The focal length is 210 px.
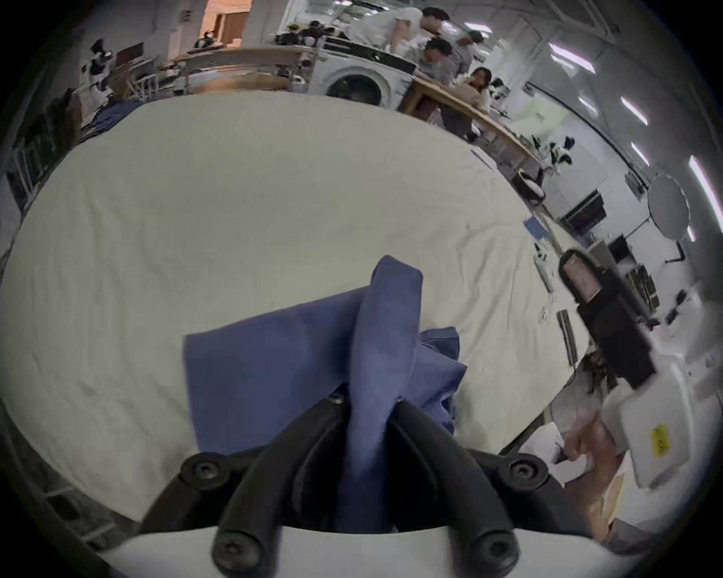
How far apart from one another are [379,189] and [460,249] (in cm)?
18.1

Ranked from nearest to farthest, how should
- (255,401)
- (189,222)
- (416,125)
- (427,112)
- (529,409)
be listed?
(255,401), (189,222), (529,409), (416,125), (427,112)

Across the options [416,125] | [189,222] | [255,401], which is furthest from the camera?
[416,125]

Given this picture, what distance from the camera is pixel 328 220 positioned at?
11.09 inches

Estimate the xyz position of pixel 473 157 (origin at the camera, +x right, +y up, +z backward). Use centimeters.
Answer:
(49.6, 58.4, -74.9)

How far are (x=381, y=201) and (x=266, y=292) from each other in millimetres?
241

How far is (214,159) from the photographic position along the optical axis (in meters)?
0.268

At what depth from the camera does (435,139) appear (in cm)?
66.4

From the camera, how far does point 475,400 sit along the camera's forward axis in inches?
9.22

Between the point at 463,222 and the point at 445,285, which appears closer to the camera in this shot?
the point at 445,285

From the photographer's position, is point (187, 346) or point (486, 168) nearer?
point (187, 346)

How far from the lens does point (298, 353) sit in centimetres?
17.1

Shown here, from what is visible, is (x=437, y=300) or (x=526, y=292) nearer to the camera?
(x=437, y=300)

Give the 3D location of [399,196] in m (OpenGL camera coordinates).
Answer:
(0.070, 0.172, -0.368)

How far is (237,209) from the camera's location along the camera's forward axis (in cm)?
24.2

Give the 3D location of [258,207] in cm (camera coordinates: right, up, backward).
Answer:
(-13.8, 11.1, -25.4)

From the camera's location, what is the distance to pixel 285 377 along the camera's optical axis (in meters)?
0.159

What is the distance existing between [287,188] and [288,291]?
17.0 cm

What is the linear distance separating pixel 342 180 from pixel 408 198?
12.8 cm

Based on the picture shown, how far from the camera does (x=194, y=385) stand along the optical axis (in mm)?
134

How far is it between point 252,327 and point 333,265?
117mm

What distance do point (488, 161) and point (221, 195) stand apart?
44.23 inches

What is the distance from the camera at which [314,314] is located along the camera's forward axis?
212mm
